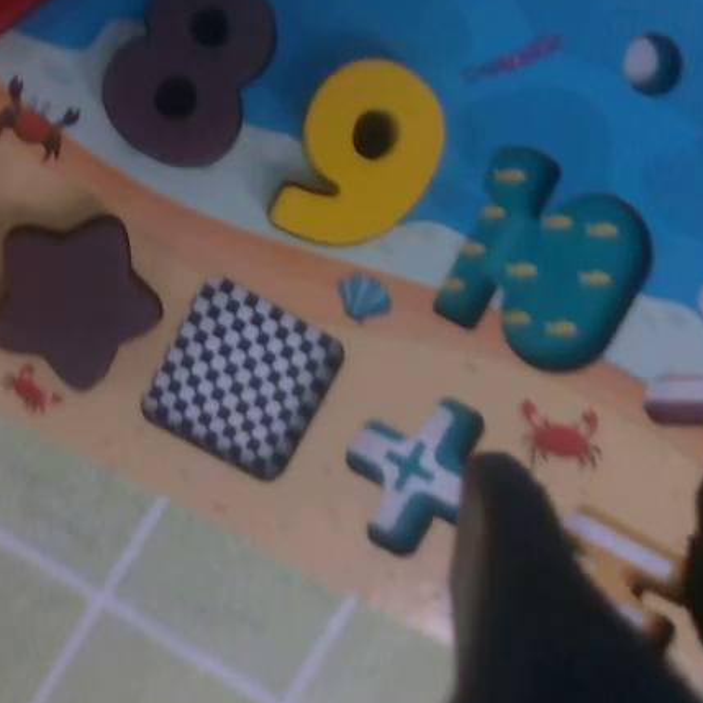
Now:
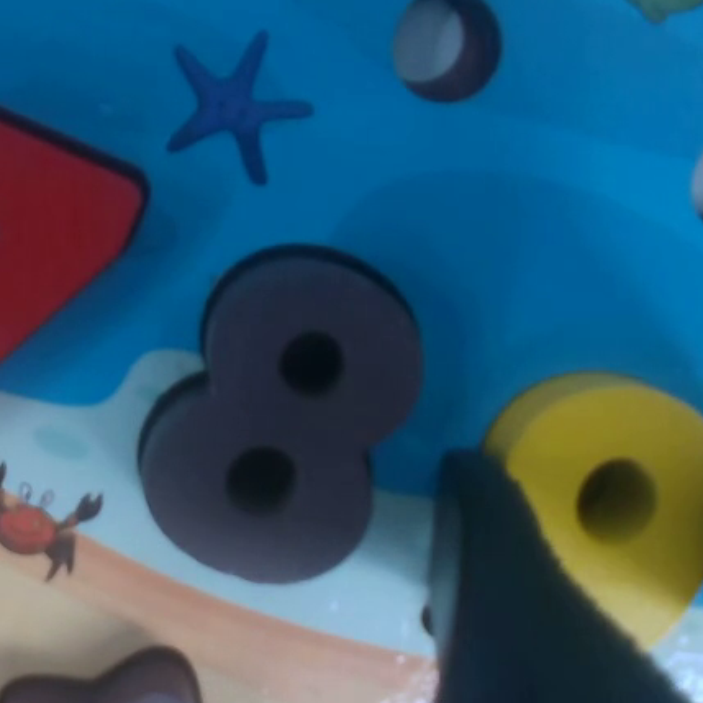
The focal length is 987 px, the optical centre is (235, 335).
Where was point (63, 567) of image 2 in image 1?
[52, 155]
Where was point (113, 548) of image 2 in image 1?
[84, 146]
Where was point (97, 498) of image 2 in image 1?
[76, 111]
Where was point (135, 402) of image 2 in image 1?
[103, 52]
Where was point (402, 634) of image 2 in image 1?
[255, 220]
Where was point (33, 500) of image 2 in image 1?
[38, 108]
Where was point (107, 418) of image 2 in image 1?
[87, 60]
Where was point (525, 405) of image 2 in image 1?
[335, 72]
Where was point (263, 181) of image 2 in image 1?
out of view
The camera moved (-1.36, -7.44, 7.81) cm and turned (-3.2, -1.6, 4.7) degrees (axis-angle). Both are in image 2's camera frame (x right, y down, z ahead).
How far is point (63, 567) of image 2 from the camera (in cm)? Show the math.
Match in image 1: (52, 155)
Lens distortion: small
With the camera's turn undone = (52, 155) rotated by (3.2, 1.6, -4.7) degrees = (62, 113)
Parallax in y = 113 - 567 = -454 px
Pixels from centre = 113 - 335 = -222 px
Depth = (focal length × move down - pixels from centre × move ahead) / parallax = (987 × (-7.44) - (-222) × 7.81) / (-454) = (-7343.28 - (-1733.82)) / (-454) = -5609.46 / (-454) = 12.4 cm
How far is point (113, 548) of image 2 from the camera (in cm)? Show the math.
Match in image 1: (84, 146)
Lens distortion: small
With the camera's turn undone = (84, 146) rotated by (3.2, 1.6, -4.7) degrees = (93, 101)
Parallax in y = 101 - 548 = -447 px
Pixels from centre = 101 - 335 = -234 px
Depth = (focal length × move down - pixels from centre × move ahead) / parallax = (987 × (-7.44) - (-234) × 7.81) / (-447) = (-7343.28 - (-1827.54)) / (-447) = -5515.74 / (-447) = 12.3 cm
